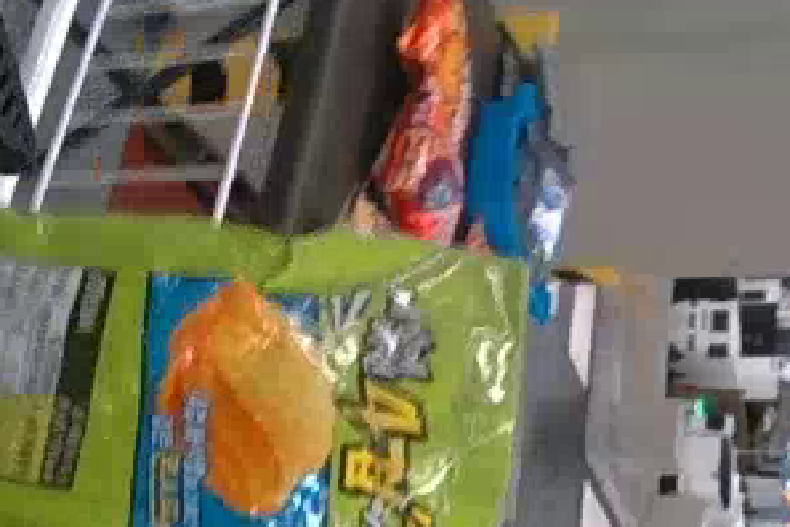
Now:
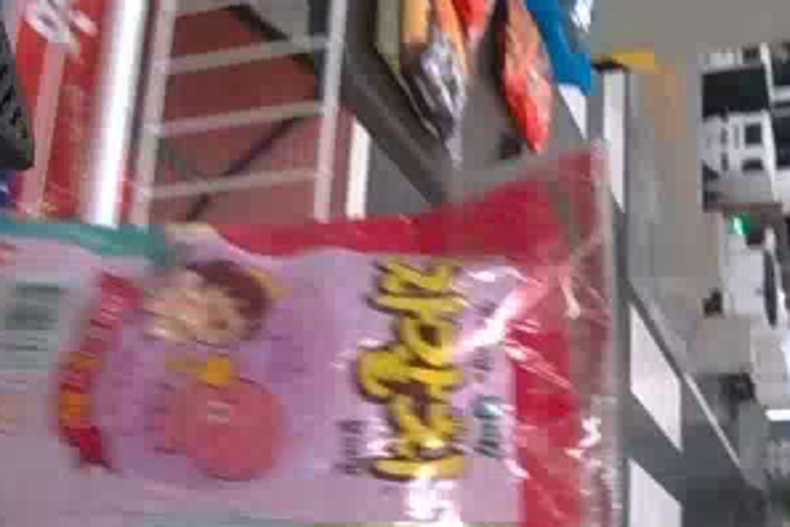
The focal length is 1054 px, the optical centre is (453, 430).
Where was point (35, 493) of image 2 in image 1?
out of view
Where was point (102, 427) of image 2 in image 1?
out of view
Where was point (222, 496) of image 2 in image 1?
out of view
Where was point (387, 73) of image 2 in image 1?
hidden
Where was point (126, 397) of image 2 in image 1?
out of view
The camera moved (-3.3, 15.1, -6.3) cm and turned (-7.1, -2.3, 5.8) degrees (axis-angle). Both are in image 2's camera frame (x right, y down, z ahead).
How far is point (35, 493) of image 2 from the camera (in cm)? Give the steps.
Match in image 1: out of view, so can't triangulate
Estimated depth ≈ 26.9 cm
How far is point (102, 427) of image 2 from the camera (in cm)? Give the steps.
Match in image 1: out of view, so can't triangulate
Estimated depth ≈ 26.9 cm
